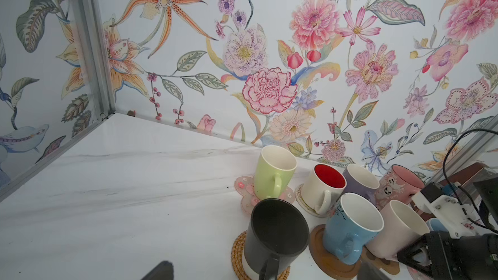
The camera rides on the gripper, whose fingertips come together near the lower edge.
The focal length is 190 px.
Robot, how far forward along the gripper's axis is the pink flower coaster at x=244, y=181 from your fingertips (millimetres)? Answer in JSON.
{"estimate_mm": 345}
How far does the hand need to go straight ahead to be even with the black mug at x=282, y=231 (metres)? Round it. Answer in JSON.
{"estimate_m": 0.17}
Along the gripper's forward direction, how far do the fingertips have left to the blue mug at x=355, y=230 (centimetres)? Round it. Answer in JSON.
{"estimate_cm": 17}
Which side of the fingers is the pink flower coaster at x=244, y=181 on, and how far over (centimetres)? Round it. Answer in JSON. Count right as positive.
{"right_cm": -5}
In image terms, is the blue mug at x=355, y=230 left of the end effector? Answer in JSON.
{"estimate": false}
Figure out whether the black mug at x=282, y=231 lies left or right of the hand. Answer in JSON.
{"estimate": "right"}
